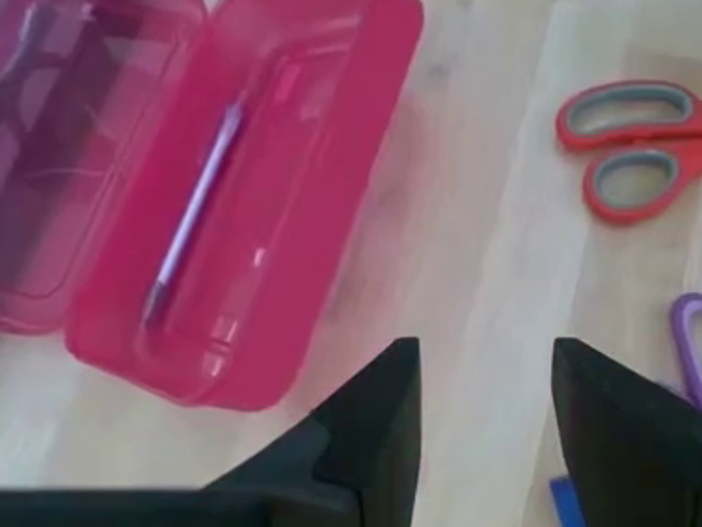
Operator: Someone wants to drag the pink case at (13, 198) to the translucent lilac pen at (233, 116). Do they drag it right or left in the picture?
Robot: right
Operator: The pink case at (13, 198) stays where it is. Does the translucent lilac pen at (233, 116) need to move up or down in the image to get there?
Robot: down
Operator: Would a 0.4 m advance along the gripper axis leave the fingertips short of the level of the pink case at (13, 198)? Yes or no?
Robot: no
